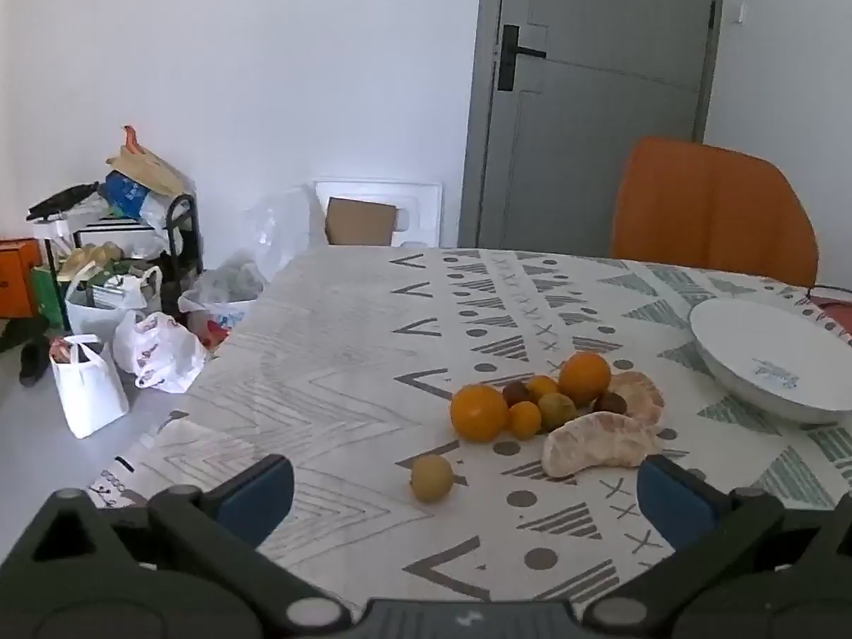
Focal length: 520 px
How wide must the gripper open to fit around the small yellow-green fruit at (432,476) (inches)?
About 1.0 inches
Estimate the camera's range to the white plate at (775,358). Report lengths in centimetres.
About 48.0 centimetres
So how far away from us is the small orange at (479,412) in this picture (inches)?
About 13.4 inches
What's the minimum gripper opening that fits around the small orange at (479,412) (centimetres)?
About 3.9 centimetres
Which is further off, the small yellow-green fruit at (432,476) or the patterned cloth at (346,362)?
The patterned cloth
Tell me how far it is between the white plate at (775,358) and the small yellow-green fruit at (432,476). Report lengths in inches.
About 15.4 inches
